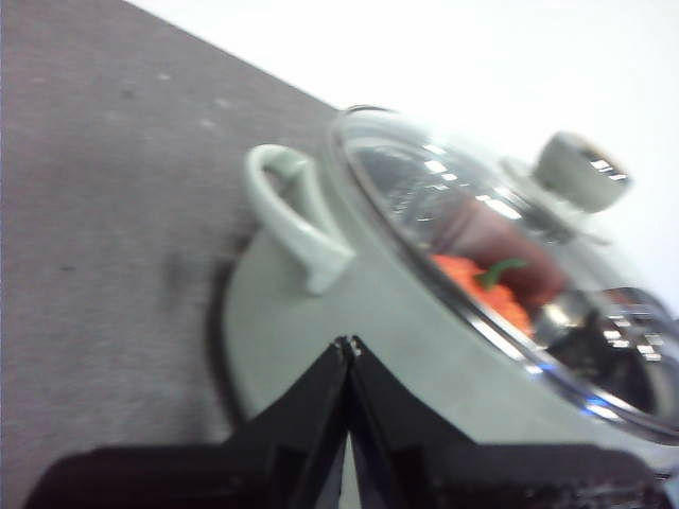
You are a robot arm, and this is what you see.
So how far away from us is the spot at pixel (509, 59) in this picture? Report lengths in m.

0.771 metres.

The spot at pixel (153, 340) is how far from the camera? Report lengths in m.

0.260 metres.

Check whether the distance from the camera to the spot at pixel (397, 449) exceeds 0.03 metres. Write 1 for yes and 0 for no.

1

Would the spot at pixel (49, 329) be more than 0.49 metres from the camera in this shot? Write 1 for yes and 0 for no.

0

